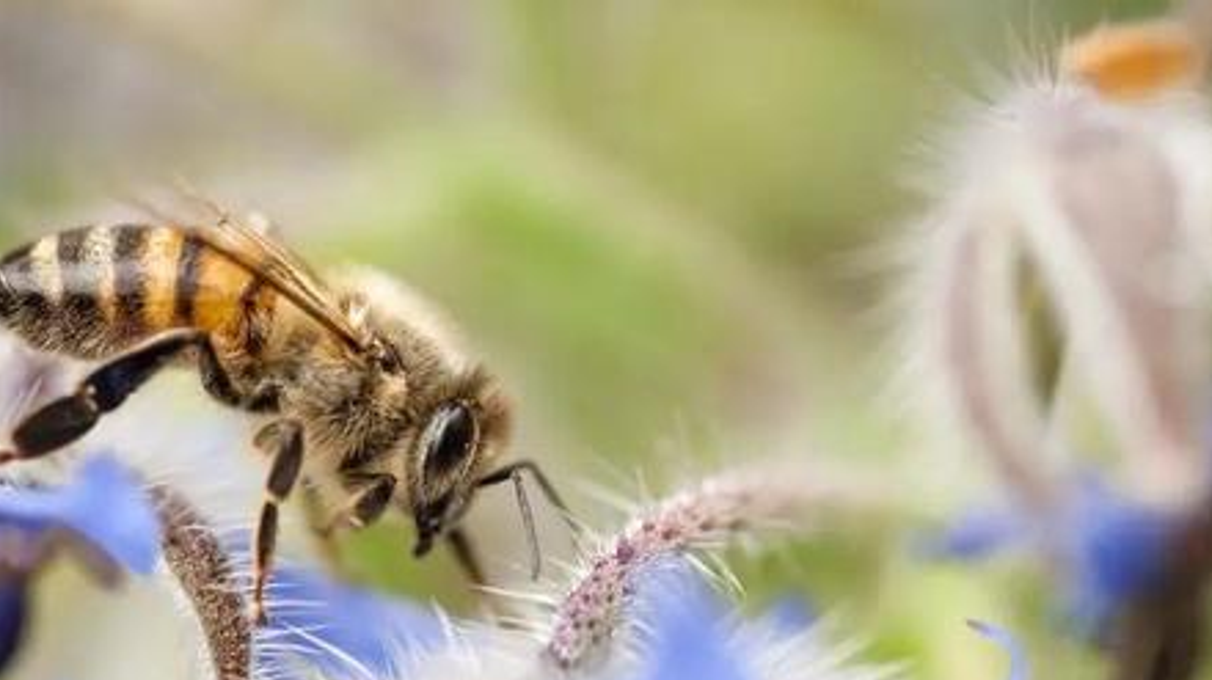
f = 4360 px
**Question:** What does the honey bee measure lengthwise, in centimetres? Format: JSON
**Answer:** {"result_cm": 1.6}

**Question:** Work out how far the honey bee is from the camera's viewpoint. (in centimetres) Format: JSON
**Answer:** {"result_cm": 11.1}

